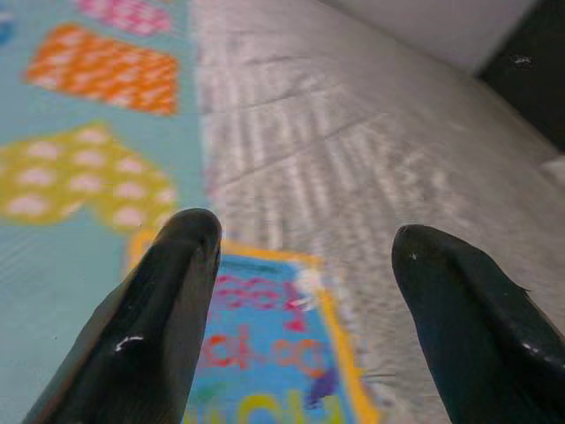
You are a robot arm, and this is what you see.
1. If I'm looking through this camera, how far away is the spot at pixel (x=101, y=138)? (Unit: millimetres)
300 millimetres
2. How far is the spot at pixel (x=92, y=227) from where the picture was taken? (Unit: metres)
0.239 metres
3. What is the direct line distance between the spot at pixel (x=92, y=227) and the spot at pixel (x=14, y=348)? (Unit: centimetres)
8.6 centimetres
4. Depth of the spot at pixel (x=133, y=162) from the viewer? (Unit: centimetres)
29.7 centimetres
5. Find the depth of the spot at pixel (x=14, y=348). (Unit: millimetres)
173 millimetres
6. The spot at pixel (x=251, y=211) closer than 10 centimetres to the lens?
No
